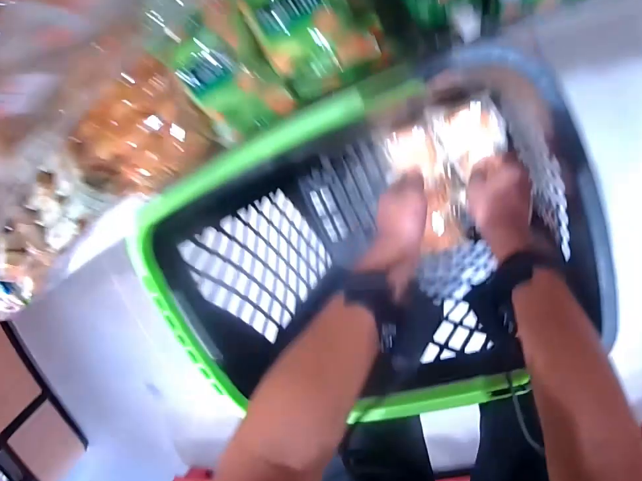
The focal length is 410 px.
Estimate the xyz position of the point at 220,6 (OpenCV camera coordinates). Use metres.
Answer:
(-0.096, -0.204, 0.310)

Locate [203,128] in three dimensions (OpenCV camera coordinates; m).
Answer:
(-0.132, -0.122, 0.425)

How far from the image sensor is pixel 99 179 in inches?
21.63

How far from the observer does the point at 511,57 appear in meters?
0.289

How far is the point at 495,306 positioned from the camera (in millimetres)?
335

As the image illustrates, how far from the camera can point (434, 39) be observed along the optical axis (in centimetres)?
29.3

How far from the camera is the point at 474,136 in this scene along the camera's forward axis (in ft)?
2.355

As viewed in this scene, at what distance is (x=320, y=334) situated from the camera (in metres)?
0.313

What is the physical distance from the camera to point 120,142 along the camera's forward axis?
18.98 inches

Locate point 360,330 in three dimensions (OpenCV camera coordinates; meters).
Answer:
(0.030, 0.071, 0.318)

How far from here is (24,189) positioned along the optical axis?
1.957 feet

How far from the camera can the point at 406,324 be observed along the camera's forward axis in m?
0.346
